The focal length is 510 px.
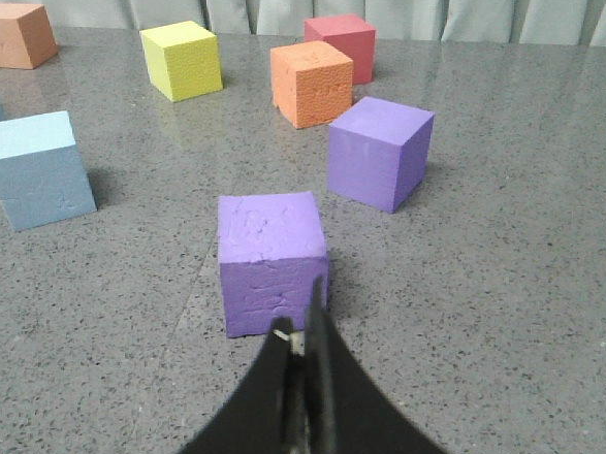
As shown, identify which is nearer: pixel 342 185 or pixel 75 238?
pixel 75 238

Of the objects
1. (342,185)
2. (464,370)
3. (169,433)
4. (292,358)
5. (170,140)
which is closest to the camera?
(292,358)

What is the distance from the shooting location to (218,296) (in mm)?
323

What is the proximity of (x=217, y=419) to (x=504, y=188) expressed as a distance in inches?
15.30

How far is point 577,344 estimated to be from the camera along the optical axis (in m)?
0.296

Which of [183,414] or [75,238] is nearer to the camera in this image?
[183,414]

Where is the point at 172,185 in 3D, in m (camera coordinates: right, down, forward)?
(-0.108, -0.035, 0.421)

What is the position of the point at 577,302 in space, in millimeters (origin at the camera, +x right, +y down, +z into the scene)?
(169, 47, 321)

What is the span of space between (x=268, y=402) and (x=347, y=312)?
0.238 meters

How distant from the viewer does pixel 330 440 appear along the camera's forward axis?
70 millimetres

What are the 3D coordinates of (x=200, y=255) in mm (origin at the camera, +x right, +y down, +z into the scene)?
(-71, 20, 353)

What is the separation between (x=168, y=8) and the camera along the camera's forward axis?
27.82 inches

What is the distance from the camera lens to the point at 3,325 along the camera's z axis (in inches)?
12.03

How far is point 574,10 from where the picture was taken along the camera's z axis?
64.9cm

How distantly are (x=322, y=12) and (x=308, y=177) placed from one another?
1.183 feet

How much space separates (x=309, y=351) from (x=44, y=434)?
215 millimetres

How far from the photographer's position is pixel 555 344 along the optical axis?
296mm

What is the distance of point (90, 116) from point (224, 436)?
51.2 centimetres

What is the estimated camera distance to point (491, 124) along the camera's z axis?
1.648 ft

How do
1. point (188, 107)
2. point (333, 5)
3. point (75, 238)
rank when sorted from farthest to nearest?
point (333, 5) > point (188, 107) > point (75, 238)

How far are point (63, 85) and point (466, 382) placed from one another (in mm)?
529

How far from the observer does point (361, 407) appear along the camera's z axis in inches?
3.05

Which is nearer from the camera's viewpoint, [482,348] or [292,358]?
[292,358]
